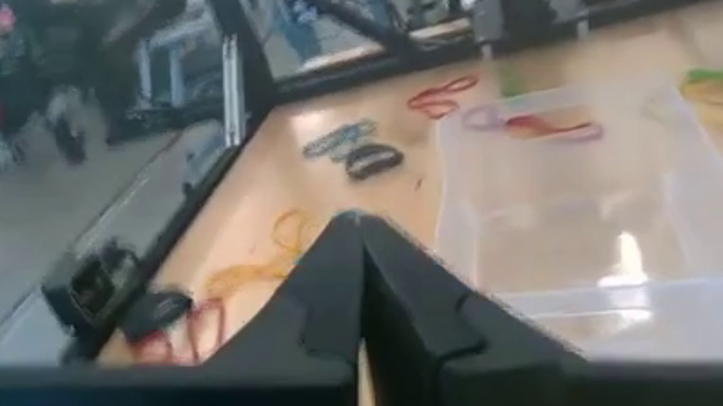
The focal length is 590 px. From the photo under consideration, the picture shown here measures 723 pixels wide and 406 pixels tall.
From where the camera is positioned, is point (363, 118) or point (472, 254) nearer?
point (472, 254)

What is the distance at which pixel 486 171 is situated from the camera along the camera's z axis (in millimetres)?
445

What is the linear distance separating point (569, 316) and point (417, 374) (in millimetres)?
187

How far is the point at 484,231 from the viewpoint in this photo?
0.42 m

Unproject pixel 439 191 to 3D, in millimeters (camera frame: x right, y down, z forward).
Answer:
(62, -11, 489)

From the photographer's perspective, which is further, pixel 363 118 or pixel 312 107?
pixel 312 107

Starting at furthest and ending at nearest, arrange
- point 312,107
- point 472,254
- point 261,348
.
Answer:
point 312,107, point 472,254, point 261,348

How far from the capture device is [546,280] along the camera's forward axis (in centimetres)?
36.2

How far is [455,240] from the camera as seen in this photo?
388mm

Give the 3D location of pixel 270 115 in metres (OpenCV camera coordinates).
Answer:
(-0.125, -0.120, 0.790)

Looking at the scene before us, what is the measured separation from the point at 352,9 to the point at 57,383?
76.4cm

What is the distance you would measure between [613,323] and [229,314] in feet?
0.88

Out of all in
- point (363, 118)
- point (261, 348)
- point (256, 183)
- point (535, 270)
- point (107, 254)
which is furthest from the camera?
point (363, 118)

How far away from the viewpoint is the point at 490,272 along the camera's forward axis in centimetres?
38.2

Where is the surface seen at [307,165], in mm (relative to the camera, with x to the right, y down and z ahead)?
(-58, -39, 609)

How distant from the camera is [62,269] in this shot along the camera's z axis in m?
0.43

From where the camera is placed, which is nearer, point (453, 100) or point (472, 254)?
point (472, 254)

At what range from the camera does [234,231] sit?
1.744 feet

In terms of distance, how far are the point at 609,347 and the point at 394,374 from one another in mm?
192

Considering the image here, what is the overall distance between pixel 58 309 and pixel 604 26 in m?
0.64

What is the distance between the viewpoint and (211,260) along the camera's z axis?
0.50 meters

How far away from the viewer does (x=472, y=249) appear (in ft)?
1.33

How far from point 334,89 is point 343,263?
0.73 meters
